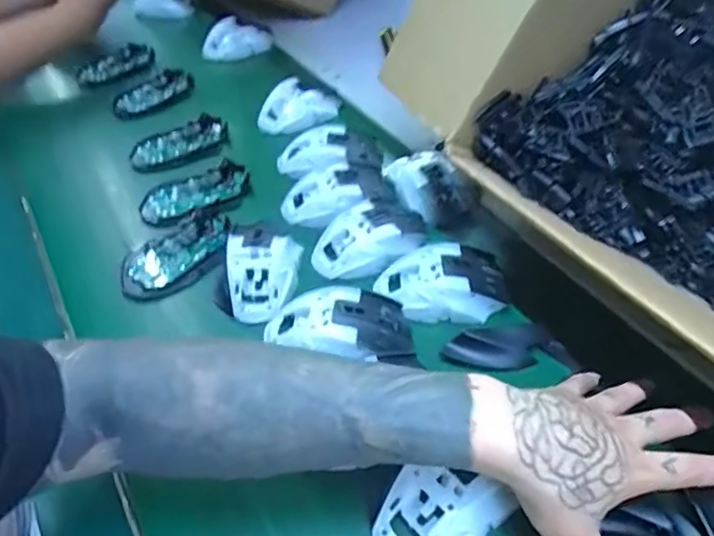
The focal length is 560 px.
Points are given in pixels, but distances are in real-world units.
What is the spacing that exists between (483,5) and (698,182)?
0.278 meters

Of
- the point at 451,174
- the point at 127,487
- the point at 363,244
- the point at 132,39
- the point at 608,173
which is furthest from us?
the point at 132,39

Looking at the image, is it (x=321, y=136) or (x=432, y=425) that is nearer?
(x=432, y=425)

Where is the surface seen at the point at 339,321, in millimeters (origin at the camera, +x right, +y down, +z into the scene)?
(-13, 41, 436)

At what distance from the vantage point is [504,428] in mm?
301

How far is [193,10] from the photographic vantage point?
37.55 inches

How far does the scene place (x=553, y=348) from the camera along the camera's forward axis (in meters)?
0.449

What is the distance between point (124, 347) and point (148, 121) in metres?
0.495

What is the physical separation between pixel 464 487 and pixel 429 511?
1.02 inches

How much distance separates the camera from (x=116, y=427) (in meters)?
0.295

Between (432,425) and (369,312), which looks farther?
(369,312)

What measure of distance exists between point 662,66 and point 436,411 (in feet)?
1.105

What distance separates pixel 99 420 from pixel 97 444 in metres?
0.017

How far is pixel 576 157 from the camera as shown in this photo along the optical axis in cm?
43.4

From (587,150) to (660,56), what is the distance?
3.79 inches

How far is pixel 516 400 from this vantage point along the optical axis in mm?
315

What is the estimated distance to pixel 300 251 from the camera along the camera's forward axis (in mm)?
524

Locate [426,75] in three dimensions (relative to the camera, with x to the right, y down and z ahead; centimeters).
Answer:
(7.9, -21.7, 63.5)

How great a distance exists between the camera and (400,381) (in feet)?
1.031

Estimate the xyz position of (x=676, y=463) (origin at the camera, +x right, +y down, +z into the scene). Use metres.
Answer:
(0.186, 0.114, 0.327)

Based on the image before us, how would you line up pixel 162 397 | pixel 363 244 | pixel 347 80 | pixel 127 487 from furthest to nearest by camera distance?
1. pixel 347 80
2. pixel 363 244
3. pixel 127 487
4. pixel 162 397

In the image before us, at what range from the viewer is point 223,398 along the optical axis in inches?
11.67

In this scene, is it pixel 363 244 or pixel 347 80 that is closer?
pixel 363 244
